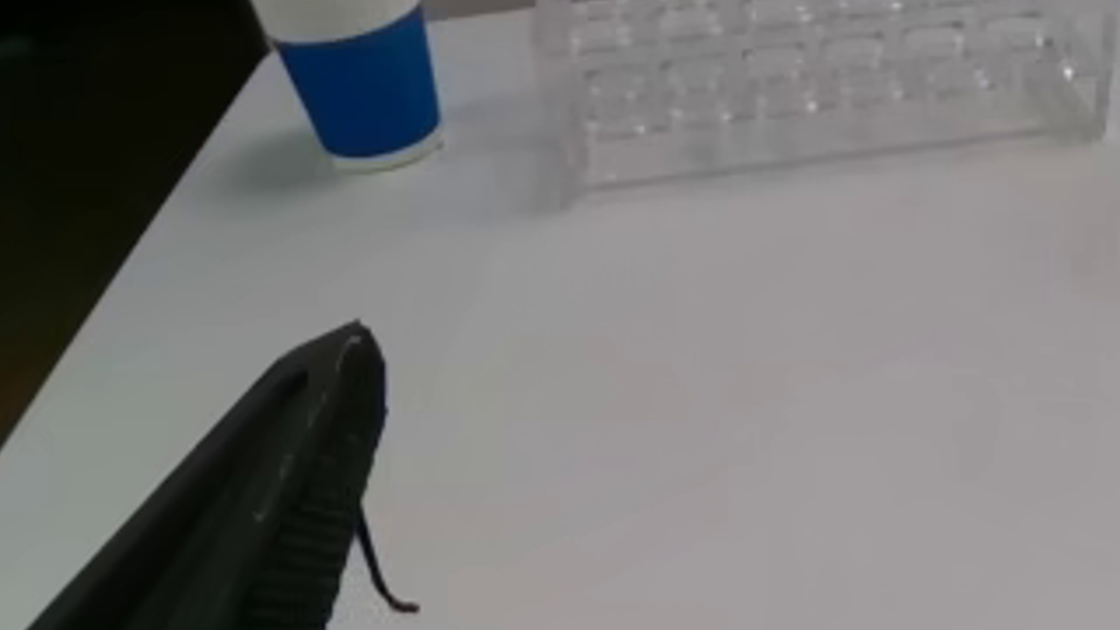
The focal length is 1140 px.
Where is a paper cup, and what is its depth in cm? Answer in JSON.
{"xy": [344, 29], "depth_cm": 49.2}
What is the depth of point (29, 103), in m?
2.685
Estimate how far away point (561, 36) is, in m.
0.481
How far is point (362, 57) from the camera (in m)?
0.502
